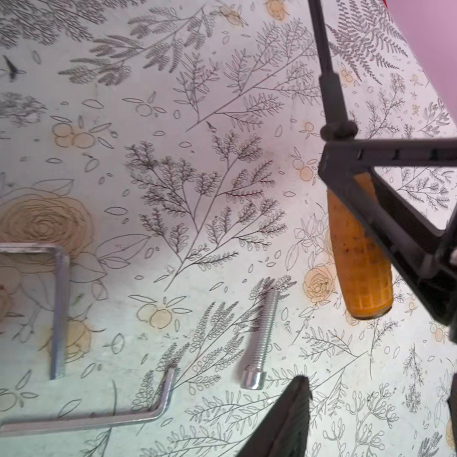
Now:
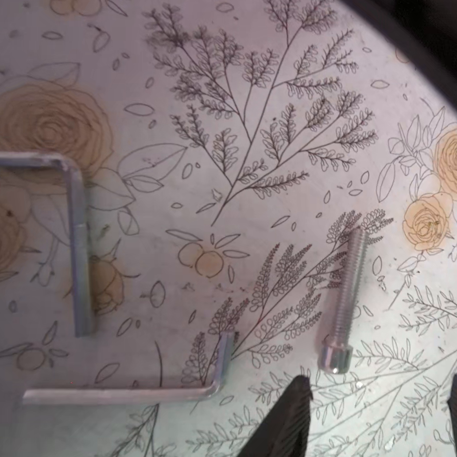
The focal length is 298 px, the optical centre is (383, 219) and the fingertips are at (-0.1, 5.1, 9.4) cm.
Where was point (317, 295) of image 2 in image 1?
[241, 337]
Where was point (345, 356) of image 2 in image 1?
[261, 379]
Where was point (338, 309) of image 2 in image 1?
[257, 345]
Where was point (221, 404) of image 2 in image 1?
[162, 425]
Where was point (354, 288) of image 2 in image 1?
[268, 330]
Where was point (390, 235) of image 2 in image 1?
[294, 293]
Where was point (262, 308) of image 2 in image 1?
[199, 349]
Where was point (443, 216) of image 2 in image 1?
[330, 278]
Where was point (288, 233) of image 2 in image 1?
[221, 294]
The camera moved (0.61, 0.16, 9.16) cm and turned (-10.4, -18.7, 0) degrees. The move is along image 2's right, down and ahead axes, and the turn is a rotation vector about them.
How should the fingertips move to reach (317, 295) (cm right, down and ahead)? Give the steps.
Match in image 1: (241, 337)
Lens distortion: small
Without the rotation = (241, 337) rotated by (10.4, 18.7, 0) degrees = (352, 270)
Shift in x = 352 − 317 = 35 px
Pixels from centre = 352 − 383 = -31 px
Depth = (focal length × move right − pixels from centre × move ahead) ÷ shift = (298 × 0.61 − (-31) × 9.16) ÷ 35 = (181.78 − (-283.96)) ÷ 35 = 465.74 ÷ 35 = 13.3 cm
Right of the camera ≈ -2.9 cm
Down from the camera ≈ 3.1 cm
From the fingertips = (right, down, depth) − fingertips = (-2.9, 3.1, 13.3) − (-0.1, 5.1, 9.4) = (-2.8, -2.0, 3.9) cm
Is that point where the fingertips would close? no
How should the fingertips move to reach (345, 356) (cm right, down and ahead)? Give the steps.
Match in image 1: (261, 379)
Lens distortion: small, but non-square pixels can throw off triangulation
Depth by eye ≈ 13.1 cm
Right of the camera ≈ -1.7 cm
Down from the camera ≈ 5.6 cm
From the fingertips = (right, down, depth) − fingertips = (-1.7, 5.6, 13.1) − (-0.1, 5.1, 9.4) = (-1.6, 0.5, 3.7) cm
Is that point where the fingertips would close? no
